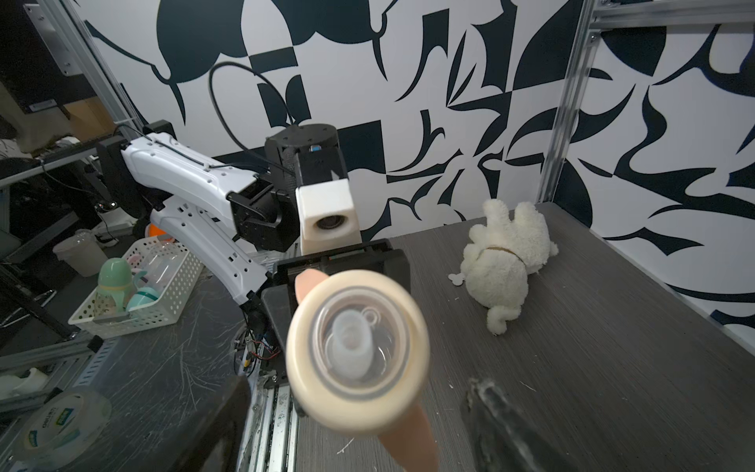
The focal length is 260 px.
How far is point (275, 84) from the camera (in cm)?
58.8
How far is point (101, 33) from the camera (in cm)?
51.3
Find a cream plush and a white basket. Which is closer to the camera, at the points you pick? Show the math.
Cream plush: pixel (509, 249), depth ≈ 52.1 cm
White basket: pixel (158, 313), depth ≈ 61.5 cm
Depths: 52.1 < 61.5
Answer: cream plush
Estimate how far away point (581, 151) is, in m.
0.665
